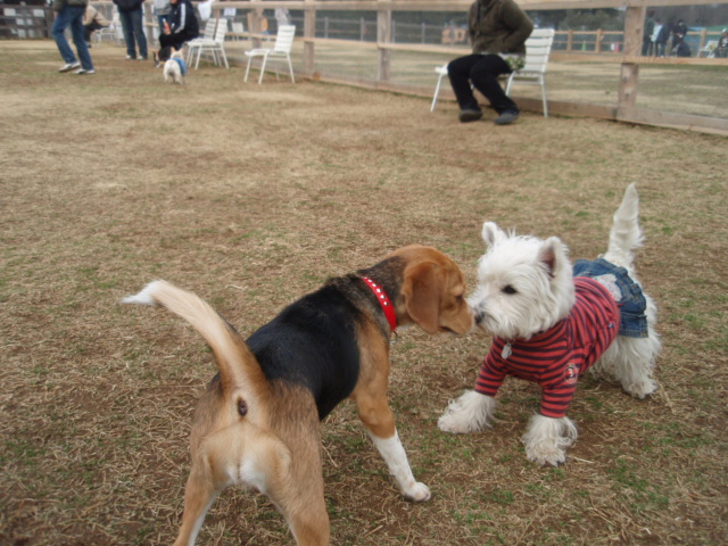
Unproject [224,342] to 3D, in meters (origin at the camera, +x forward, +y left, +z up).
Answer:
(1.70, 0.43, -0.21)

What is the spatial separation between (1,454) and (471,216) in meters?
4.19

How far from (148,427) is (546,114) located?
8.76m

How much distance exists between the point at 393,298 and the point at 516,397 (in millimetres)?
1090

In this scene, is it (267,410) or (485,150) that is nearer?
(267,410)

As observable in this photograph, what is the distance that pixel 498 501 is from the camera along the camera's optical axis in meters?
2.32

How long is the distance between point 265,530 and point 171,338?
1.56 m

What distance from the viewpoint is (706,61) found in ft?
25.9

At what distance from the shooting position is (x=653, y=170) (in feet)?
22.1

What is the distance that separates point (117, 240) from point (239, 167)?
2556mm

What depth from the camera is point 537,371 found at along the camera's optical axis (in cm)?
257

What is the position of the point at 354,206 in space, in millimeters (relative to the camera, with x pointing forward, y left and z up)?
(5613, 97, 670)

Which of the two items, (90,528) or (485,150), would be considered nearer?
(90,528)

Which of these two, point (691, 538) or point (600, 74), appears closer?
point (691, 538)

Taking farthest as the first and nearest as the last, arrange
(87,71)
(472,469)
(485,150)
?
1. (87,71)
2. (485,150)
3. (472,469)

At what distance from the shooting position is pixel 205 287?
13.0 ft

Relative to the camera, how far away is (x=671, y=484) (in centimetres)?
239

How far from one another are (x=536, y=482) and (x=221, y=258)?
2.92m

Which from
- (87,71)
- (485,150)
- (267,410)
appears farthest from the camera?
(87,71)

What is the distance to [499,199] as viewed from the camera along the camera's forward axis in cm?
591

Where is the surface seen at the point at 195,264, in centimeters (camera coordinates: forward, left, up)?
(430, 130, 7)

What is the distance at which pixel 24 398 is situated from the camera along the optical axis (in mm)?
2775

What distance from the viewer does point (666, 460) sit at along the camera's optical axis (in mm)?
2529
